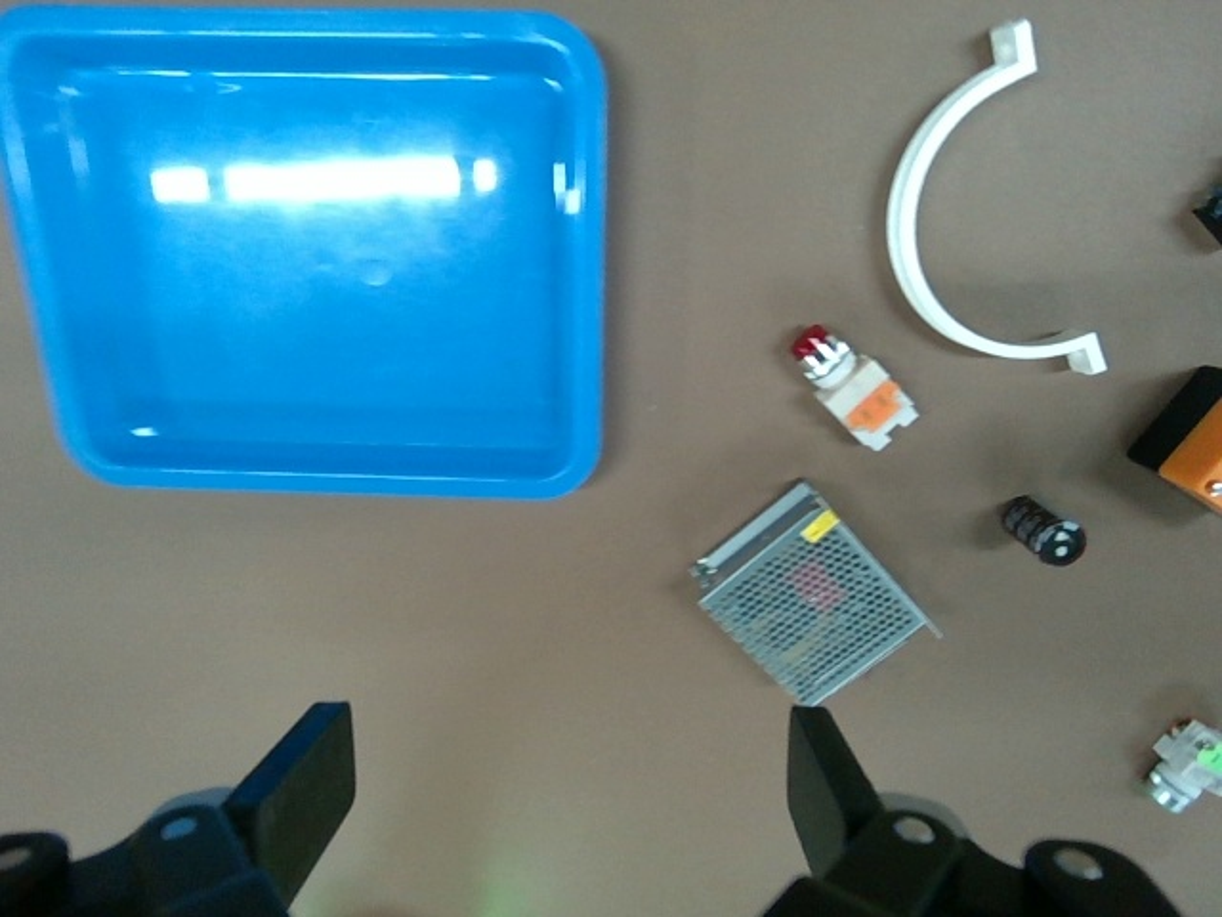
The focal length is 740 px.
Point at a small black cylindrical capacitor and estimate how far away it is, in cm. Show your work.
Pixel: (1051, 535)
Edges: (1002, 510), (1082, 554)
Apparent span = √((1082 − 1002)² + (554 − 510)²) = 91 px
Real span ≈ 5.3 cm
Depth = focal length × real span ÷ apparent span = 740 × 5.3 ÷ 91 = 43.1 cm
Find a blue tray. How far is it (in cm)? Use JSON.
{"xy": [312, 230], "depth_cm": 43.7}
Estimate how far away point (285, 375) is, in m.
0.464
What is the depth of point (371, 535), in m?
0.497
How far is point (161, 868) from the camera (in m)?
0.095
